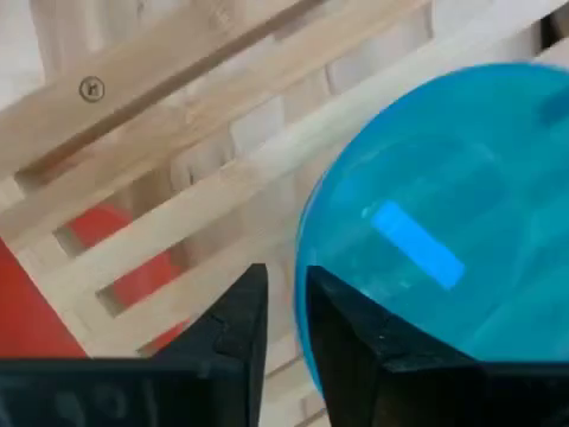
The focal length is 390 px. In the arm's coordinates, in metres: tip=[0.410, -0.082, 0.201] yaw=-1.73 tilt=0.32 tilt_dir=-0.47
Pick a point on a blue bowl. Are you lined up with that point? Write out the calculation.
Blue bowl: at (464, 217)
Going straight down, the gripper lands at: (270, 260)
Gap right in the image ~ 0.066 m
Gap up in the image ~ 0.017 m
Image right, in the arm's axes = (cos(yaw), sin(yaw)) = (cos(-1.73), sin(-1.73)) = (-0.159, -0.987)
Image up, in the arm's axes = (-sin(yaw), cos(yaw)) = (0.987, -0.159)
Move = gap right * image right + gap up * image up = 0.066 * (-0.159, -0.987) + 0.017 * (0.987, -0.159) = (0.006, -0.068) m
Goal = tip + move = (0.410, -0.082) + (0.006, -0.068) = (0.416, -0.150) m
Distance to move = sqrt(0.006**2 + (-0.068)**2) = 0.068 m
Lined up (within 0.02 m)? 0.068 >= 0.02, so no
